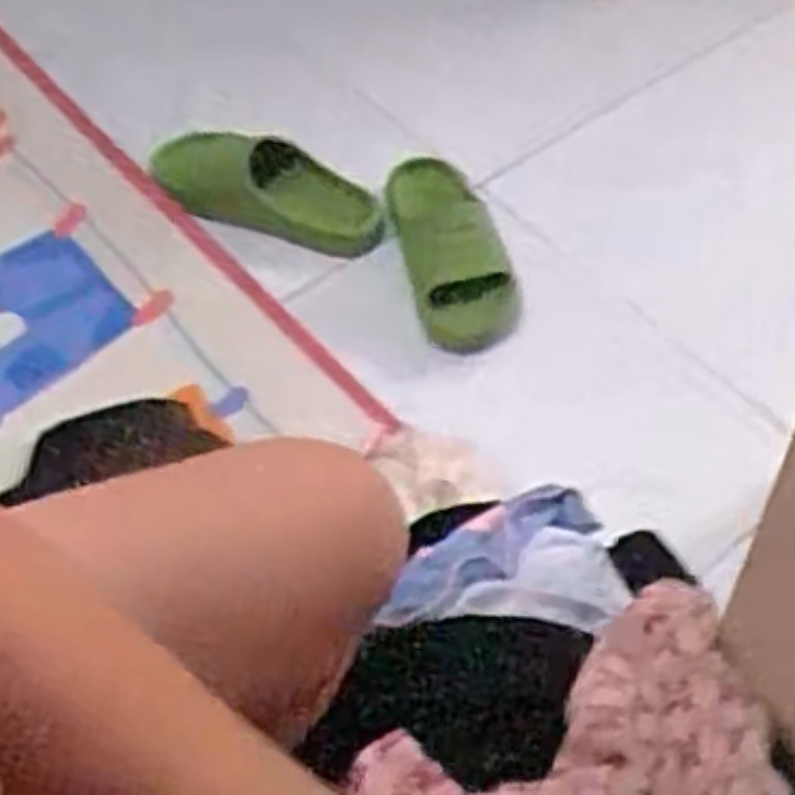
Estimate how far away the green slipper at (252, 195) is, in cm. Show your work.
Opposite edges: (149, 155), (385, 225)
Physical size across the view ≈ 25.6 cm
Size in the image = √((385 − 149)² + (225 − 155)²) = 246 px
Focal length ≈ 1240 px
Distance = focal length × physical size ÷ size in the image = 1240 × 25.6 ÷ 246 = 129.0 cm
